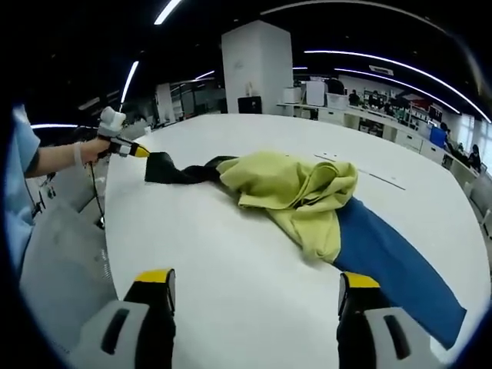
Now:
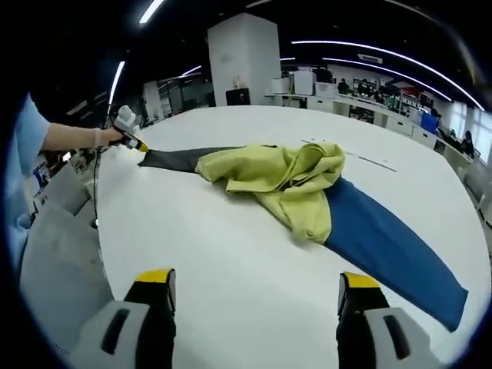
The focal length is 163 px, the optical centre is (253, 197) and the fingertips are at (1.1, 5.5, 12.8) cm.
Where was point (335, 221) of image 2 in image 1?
[344, 241]
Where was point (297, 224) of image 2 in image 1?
[307, 243]
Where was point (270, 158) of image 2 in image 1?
[284, 174]
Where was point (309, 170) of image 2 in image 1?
[322, 189]
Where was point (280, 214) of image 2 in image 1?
[291, 231]
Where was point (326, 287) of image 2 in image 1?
[332, 305]
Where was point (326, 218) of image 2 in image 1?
[336, 238]
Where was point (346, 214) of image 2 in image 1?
[355, 234]
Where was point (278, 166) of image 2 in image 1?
[291, 183]
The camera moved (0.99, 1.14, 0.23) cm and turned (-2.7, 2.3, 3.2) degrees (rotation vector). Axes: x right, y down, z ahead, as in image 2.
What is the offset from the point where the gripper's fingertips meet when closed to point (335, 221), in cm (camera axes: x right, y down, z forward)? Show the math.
Same point in image 1: (344, 241)
Lens distortion: too large to triangulate
Depth: about 20.1 cm
Right of the camera: about 11.2 cm
Down from the camera: about 3.4 cm
Offset = (right, down, depth) - fingertips = (11.2, 3.4, 20.1) - (1.1, 5.5, 12.8) = (10.1, -2.1, 7.3) cm
Would the fingertips close on that exact spot? no
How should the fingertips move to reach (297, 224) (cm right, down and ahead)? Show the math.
Same point in image 1: (307, 243)
Lens distortion: small
Without the rotation = (307, 243) rotated by (2.7, -2.3, -3.2) degrees = (301, 231)
Parallax in y = 231 - 224 = 7 px, too small to triangulate
Depth: about 19.4 cm
Right of the camera: about 5.3 cm
Down from the camera: about 3.4 cm
Offset = (right, down, depth) - fingertips = (5.3, 3.4, 19.4) - (1.1, 5.5, 12.8) = (4.2, -2.1, 6.6) cm
Would the fingertips close on that exact spot? no
